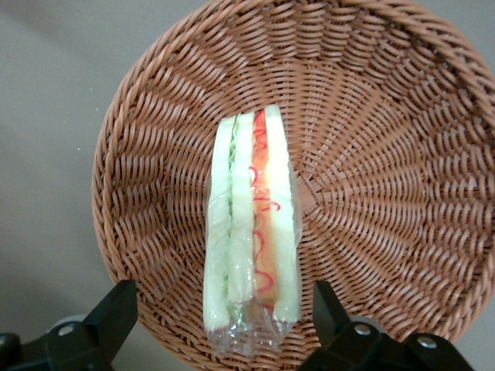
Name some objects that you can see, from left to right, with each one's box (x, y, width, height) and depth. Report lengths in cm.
- brown wicker basket: [92, 0, 403, 370], 23.4 cm
- wrapped sandwich: [203, 105, 99, 251], 14.6 cm

